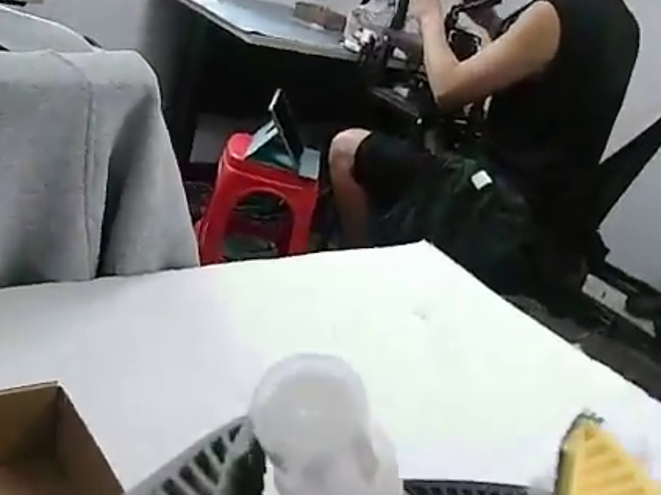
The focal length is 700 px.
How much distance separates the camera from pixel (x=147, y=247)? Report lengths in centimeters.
approx. 67.3 centimeters

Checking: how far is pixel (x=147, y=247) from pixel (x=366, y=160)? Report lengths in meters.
approx. 1.104 meters

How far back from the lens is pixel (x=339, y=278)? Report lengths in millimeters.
approx. 788 millimeters

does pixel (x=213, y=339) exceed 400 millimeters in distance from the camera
yes

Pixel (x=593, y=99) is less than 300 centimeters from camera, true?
yes

